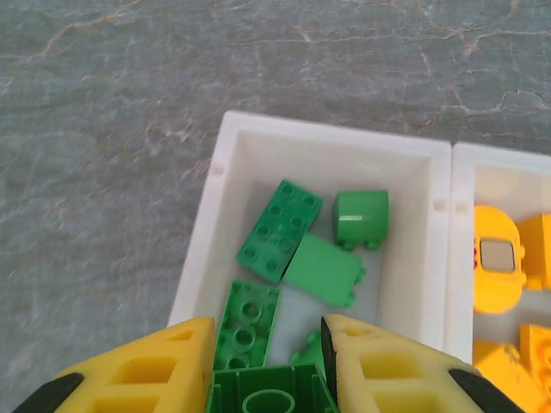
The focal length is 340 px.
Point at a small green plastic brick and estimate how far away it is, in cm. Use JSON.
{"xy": [269, 249], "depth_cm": 21.6}
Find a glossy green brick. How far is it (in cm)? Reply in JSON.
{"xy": [287, 389], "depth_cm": 8.9}
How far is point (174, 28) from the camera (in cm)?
30.3
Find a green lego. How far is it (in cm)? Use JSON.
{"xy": [360, 211], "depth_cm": 21.2}
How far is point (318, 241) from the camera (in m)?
0.20
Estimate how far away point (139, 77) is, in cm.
28.9
